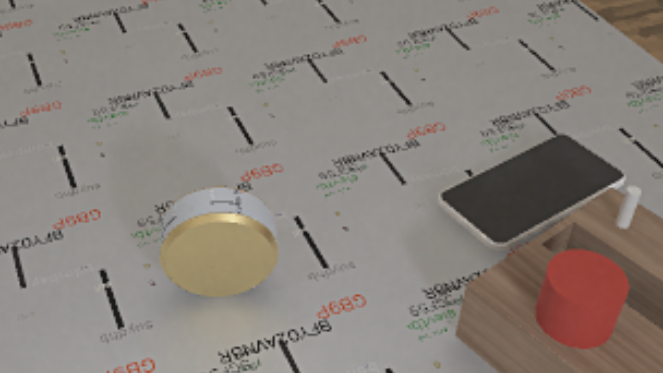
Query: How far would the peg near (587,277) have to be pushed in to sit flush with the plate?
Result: About 3.8 cm.
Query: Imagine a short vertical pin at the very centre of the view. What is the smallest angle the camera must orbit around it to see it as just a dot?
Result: About 48°.
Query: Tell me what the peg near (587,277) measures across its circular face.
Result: About 4.9 cm.
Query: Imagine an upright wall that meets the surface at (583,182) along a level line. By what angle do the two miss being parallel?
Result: About 90°.
